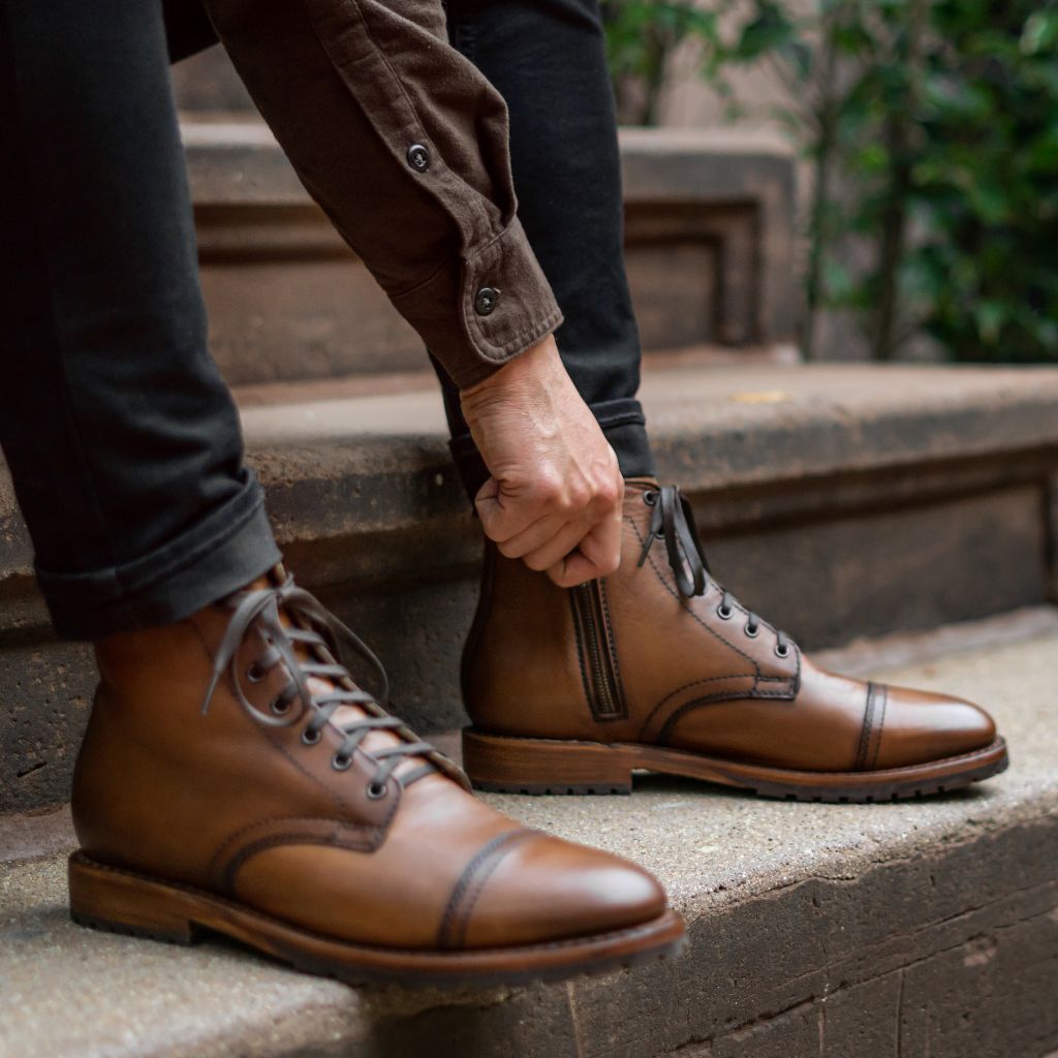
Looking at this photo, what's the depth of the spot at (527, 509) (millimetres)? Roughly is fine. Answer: 1081
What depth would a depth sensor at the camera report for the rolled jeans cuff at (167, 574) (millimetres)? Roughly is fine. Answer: 940
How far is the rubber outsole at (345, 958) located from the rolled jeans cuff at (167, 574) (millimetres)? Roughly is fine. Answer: 204
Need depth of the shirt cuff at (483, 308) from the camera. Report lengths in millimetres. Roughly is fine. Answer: 1026
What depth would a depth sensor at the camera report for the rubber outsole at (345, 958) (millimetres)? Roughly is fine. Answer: 945
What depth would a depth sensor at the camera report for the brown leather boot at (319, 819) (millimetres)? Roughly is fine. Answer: 965
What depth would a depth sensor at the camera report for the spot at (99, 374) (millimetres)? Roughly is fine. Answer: 923
